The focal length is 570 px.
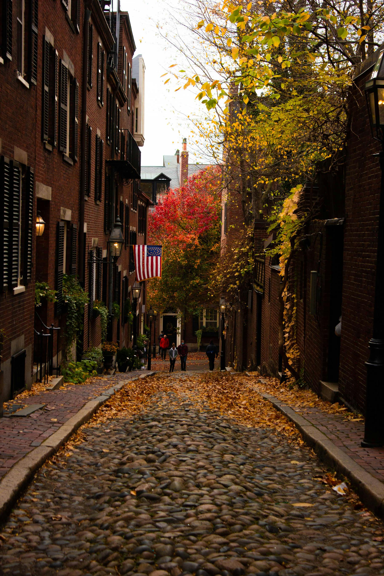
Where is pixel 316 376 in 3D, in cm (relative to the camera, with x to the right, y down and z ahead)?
(217, 154, 986)

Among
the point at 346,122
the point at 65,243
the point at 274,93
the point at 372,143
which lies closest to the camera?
the point at 372,143

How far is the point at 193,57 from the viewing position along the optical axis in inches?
558

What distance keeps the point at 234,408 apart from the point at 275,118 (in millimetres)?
5526

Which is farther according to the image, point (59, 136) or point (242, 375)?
point (242, 375)

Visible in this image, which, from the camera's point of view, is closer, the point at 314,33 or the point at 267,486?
the point at 267,486

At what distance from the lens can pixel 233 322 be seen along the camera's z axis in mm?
29078

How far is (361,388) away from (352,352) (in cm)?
63

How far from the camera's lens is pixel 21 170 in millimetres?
9344

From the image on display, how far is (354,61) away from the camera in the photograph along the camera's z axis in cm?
1077

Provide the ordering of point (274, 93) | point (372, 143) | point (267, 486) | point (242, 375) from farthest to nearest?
point (242, 375), point (274, 93), point (372, 143), point (267, 486)

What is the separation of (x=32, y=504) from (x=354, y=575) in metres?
2.62

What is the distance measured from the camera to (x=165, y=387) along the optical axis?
14.0 meters

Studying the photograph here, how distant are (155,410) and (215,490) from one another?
403 cm

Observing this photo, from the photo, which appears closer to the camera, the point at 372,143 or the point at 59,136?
the point at 372,143

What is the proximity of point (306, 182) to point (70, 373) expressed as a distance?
6834 mm

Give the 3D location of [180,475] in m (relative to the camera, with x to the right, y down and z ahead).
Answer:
(-0.12, 1.82, 5.51)

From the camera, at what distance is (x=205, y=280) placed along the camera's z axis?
39.0 m

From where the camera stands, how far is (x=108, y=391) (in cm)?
1100

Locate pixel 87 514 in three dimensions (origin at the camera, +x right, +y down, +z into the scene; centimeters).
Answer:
(-85, 184, 459)

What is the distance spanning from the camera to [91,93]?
16.7 m

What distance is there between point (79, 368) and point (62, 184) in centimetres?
445

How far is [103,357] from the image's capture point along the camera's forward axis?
1764cm
